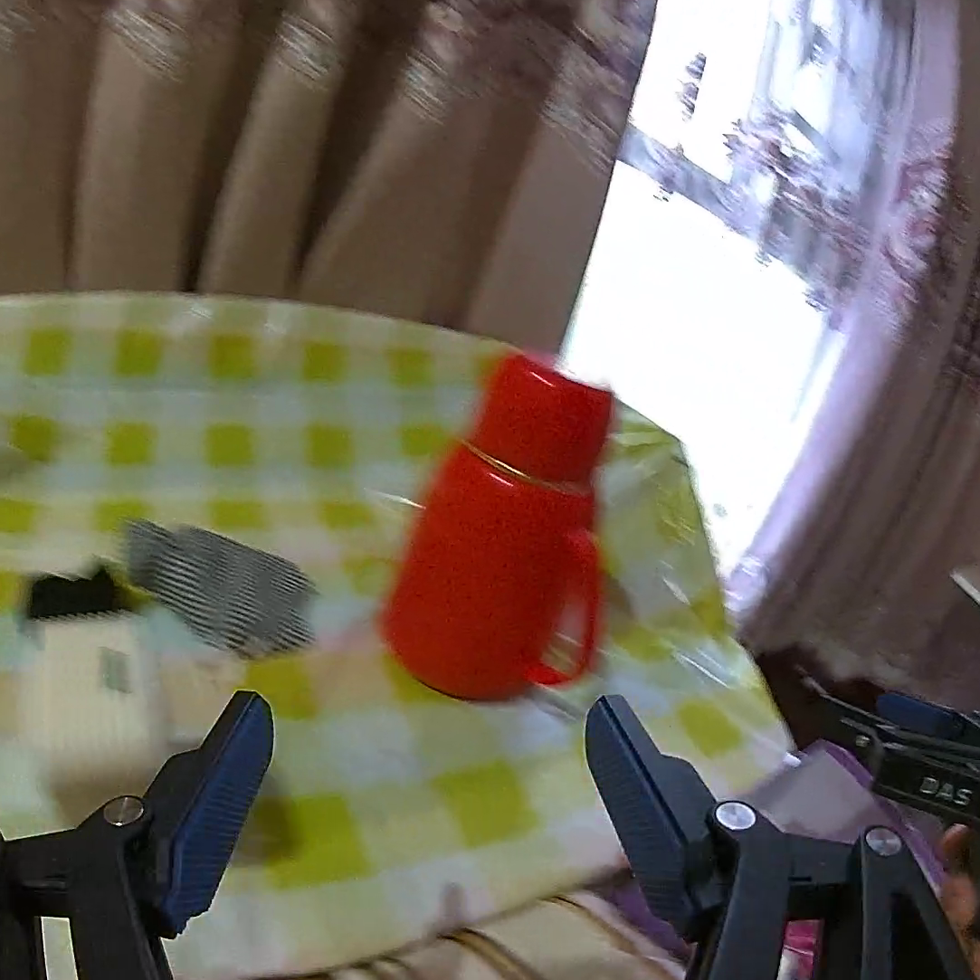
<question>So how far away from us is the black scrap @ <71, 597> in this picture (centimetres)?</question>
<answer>32.6 centimetres</answer>
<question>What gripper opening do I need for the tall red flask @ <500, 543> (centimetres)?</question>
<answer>11.7 centimetres</answer>
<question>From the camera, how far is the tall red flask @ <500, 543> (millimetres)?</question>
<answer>326 millimetres</answer>
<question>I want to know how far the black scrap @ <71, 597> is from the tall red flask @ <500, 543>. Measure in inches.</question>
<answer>11.4 inches</answer>
